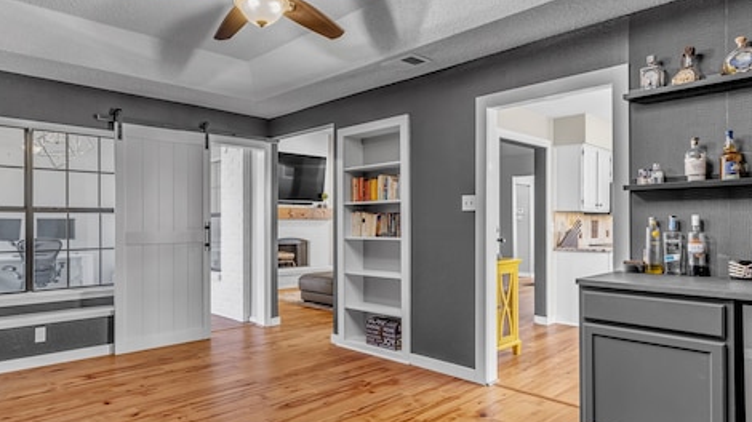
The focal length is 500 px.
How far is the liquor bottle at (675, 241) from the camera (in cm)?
278.3
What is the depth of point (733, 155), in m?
2.531
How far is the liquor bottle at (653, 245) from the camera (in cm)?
285.5
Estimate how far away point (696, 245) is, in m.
2.682
